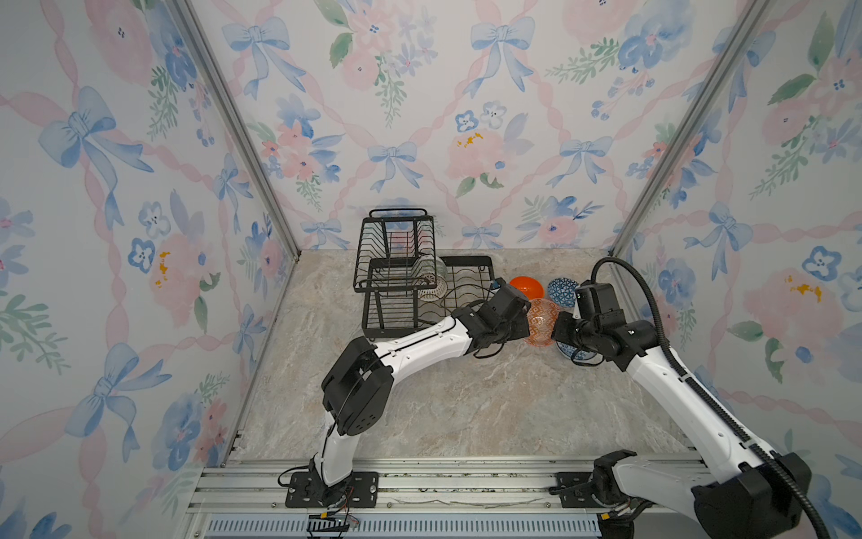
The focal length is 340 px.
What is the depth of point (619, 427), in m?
0.844
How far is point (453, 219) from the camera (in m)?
1.154
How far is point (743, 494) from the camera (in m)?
0.381
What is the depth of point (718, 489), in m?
0.410
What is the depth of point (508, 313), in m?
0.661
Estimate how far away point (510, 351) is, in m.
0.977
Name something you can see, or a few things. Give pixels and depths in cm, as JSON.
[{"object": "green geometric pattern bowl", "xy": [438, 266], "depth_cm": 110.4}, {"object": "brown white pattern bowl", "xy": [432, 295], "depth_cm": 108.5}, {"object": "black wire dish rack", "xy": [408, 288], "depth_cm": 81.3}]
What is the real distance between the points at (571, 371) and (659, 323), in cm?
45.7
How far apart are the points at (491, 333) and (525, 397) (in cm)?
36.3
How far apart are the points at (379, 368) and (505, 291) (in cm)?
29.0
